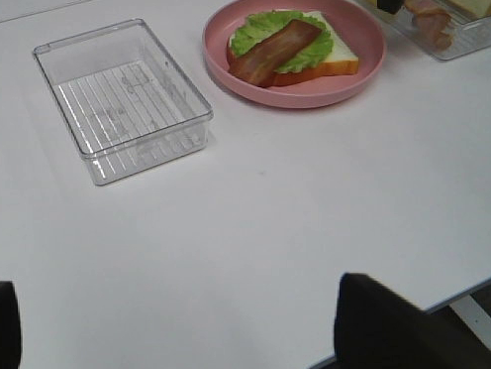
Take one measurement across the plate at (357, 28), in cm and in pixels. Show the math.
True size ≈ 20.2 cm
Opposite edges: (204, 49), (385, 49)
Apparent size = 385 - 204 = 181 px
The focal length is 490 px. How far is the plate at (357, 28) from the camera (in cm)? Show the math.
Depth = focal length * true size / apparent size = 490 * 20.2 / 181 = 54.7 cm
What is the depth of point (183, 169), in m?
0.480
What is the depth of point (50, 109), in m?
0.546
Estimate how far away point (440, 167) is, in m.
0.468
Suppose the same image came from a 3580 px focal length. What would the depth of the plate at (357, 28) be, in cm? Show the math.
Depth = focal length * true size / apparent size = 3580 * 20.2 / 181 = 399.5 cm
